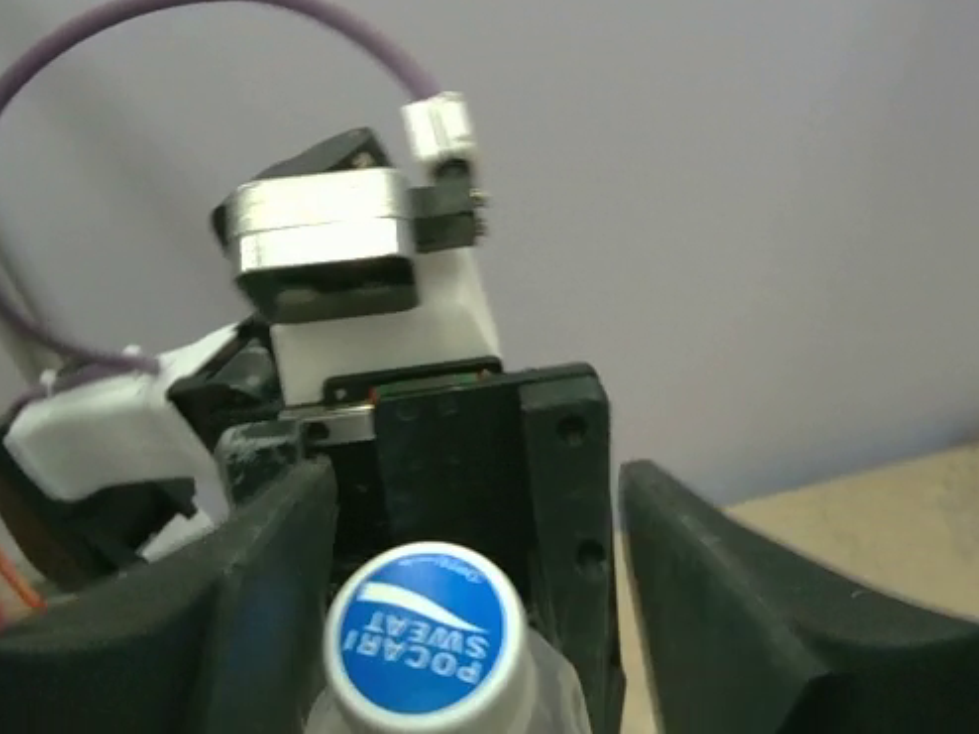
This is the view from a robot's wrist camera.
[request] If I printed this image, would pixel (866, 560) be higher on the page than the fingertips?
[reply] no
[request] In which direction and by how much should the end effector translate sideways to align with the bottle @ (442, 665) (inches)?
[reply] left: 0.2 in
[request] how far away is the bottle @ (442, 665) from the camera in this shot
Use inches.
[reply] 4.9 in
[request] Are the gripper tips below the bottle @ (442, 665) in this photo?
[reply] no
